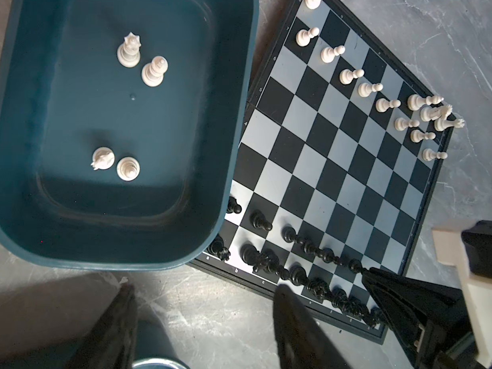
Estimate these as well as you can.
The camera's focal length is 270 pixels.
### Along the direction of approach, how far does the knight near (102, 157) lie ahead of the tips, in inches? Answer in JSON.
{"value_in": 5.6}

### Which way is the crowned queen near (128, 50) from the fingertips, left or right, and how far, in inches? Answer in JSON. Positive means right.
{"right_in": -2.4}

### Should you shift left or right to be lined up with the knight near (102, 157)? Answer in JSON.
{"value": "left"}

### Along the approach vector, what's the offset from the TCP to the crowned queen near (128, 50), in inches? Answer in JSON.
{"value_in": 6.7}

